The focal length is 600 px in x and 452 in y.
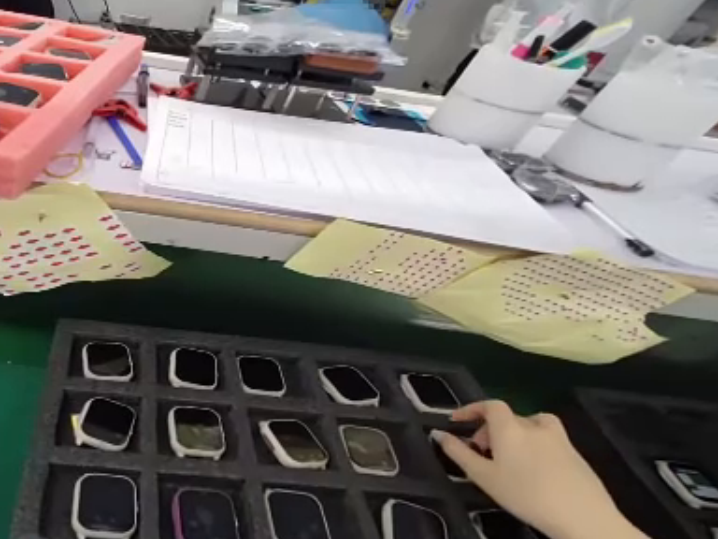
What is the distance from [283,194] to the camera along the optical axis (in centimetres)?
41.6

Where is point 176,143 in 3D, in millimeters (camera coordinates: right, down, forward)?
(-128, -126, 432)

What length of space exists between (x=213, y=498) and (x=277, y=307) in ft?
1.766

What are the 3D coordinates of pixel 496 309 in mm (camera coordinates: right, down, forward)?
(92, 39, 522)

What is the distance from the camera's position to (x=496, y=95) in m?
0.625

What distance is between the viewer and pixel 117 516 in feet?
1.091

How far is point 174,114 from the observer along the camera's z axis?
48.3 centimetres

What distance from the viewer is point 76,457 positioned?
0.354m

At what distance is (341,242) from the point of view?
424mm

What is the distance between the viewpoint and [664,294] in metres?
0.537

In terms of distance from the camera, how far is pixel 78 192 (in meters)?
0.335

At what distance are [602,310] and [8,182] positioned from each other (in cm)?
44.1

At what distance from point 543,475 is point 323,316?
54.0 centimetres

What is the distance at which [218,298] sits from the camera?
2.764 ft

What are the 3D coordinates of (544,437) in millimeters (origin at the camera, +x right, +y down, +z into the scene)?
(109, 145, 473)
